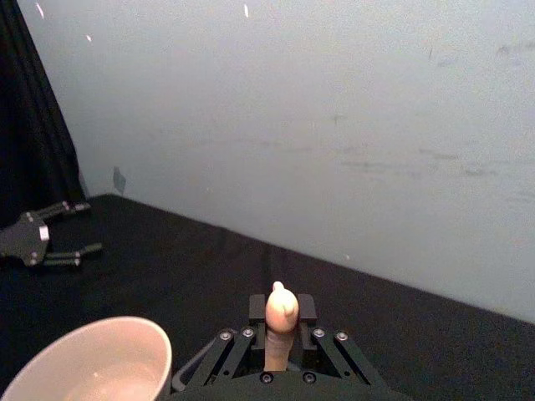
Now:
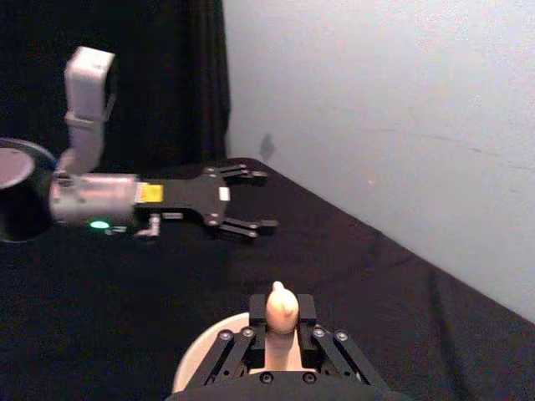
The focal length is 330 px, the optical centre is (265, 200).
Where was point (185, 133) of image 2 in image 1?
[31, 184]
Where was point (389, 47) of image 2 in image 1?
[184, 72]
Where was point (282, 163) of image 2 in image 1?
[136, 191]
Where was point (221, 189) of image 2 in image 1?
[41, 229]
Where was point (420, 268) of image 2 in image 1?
[257, 248]
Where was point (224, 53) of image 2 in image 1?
[52, 97]
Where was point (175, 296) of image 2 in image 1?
[20, 345]
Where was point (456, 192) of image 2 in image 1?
[264, 179]
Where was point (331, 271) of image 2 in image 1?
[181, 273]
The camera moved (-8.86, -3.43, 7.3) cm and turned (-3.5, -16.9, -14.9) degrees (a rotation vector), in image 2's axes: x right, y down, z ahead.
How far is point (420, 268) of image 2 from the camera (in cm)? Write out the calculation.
Same point in image 1: (257, 248)
Lens distortion: small
Corrected for the turn = (257, 248) rotated by (3.5, 16.9, 14.9) degrees = (345, 238)
Disparity in x = 345 − 420 = -75 px
Pixels from centre = 345 − 265 = 80 px
Depth = (focal length × move right − pixels from centre × move ahead) / disparity = (330 × (-8.86) − 80 × 7.3) / (-75) = (-2923.8 − 584) / (-75) = -3507.8 / (-75) = 46.8 cm
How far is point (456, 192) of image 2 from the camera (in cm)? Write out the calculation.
Same point in image 1: (264, 179)
Lens distortion: small
Corrected for the turn = (264, 179) rotated by (3.5, 16.9, 14.9) degrees = (372, 171)
Disparity in x = 372 − 456 = -84 px
Pixels from centre = 372 − 265 = 107 px
Depth = (focal length × move right − pixels from centre × move ahead) / disparity = (330 × (-8.86) − 107 × 7.3) / (-84) = (-2923.8 − 781.1) / (-84) = -3704.9 / (-84) = 44.1 cm
